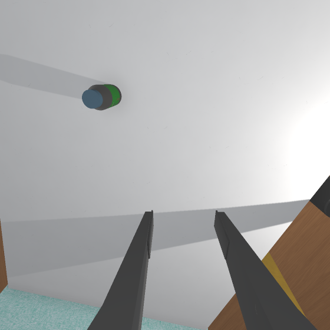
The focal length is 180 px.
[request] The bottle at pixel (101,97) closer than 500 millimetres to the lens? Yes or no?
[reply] yes
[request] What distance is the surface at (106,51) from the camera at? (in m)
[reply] 0.359 metres or so.
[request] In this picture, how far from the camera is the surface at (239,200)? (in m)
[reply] It's 0.495 metres away.
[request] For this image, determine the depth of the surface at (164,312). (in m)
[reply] 0.740 metres, roughly.
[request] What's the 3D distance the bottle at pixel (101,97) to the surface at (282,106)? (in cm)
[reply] Around 37.4 centimetres, point to point.
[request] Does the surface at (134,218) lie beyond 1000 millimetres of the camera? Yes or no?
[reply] no
